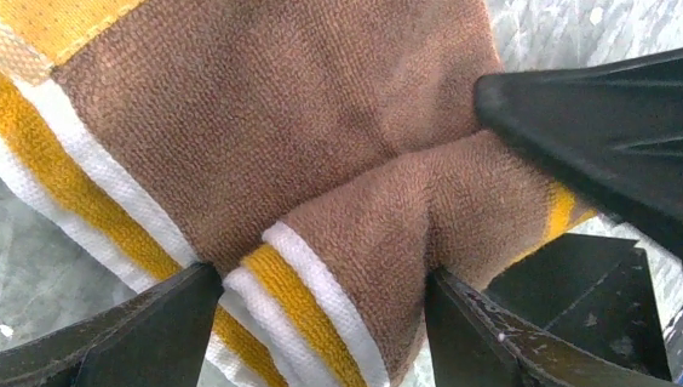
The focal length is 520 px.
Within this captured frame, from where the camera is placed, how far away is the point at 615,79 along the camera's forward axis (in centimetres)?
12.8

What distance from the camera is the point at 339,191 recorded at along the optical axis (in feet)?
0.433

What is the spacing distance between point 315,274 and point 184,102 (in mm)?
49

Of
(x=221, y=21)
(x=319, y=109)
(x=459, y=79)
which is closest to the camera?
(x=221, y=21)

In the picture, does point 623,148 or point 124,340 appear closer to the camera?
point 124,340

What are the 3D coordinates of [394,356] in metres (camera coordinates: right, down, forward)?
(0.013, 0.041, 0.129)

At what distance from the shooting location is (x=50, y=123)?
10.6 centimetres

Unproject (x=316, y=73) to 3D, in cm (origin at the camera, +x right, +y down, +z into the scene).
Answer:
(-0.6, -3.0, 13.3)

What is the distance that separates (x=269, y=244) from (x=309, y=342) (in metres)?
0.025

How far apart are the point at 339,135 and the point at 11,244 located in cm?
8.6

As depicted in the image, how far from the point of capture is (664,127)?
121 mm

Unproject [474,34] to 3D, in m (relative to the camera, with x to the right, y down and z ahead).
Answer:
(0.040, -0.048, 0.161)

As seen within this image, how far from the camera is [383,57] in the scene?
141 millimetres

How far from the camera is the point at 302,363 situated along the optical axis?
0.122m

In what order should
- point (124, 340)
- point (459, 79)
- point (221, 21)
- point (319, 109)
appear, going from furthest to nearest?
point (459, 79), point (319, 109), point (221, 21), point (124, 340)

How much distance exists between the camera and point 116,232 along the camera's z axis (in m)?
0.126

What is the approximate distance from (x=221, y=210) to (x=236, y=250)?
0.012 m

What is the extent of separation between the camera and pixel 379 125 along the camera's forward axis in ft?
0.480

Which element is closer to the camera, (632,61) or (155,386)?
(155,386)

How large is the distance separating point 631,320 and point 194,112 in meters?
0.158

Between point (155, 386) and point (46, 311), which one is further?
point (46, 311)

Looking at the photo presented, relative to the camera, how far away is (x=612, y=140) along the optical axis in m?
0.121

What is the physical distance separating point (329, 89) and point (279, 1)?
2.5 centimetres
